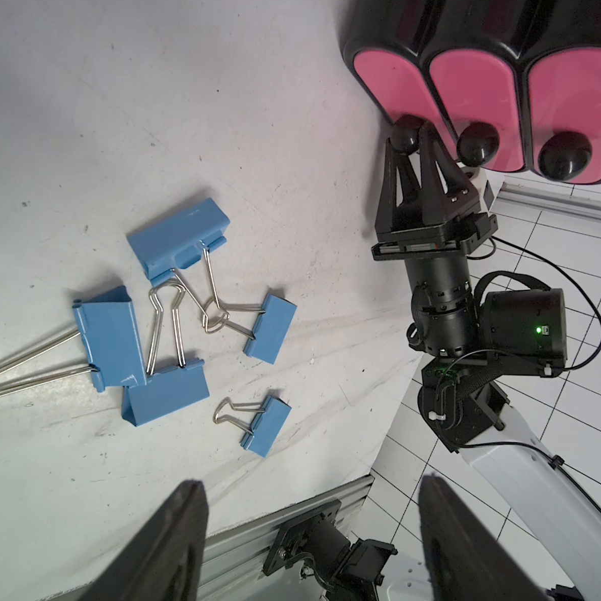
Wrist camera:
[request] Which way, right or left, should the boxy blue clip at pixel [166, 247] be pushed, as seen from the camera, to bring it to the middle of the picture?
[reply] Right.
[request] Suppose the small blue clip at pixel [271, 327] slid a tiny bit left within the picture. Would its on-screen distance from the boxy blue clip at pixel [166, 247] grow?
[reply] No.
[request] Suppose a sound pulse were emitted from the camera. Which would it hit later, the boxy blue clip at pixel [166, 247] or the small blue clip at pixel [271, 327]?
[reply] The small blue clip.
